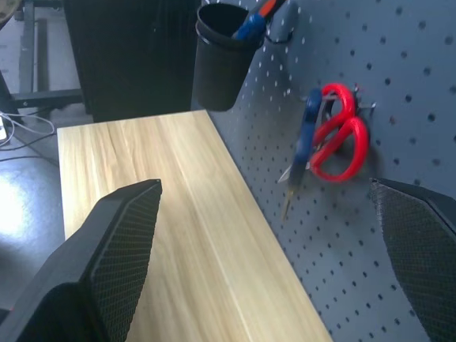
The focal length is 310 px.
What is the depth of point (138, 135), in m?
0.59
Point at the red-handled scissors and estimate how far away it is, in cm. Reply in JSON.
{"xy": [345, 121], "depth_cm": 26.4}
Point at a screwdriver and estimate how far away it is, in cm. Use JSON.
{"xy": [303, 144], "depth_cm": 25.5}
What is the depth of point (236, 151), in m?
0.57
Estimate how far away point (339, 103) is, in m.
0.28
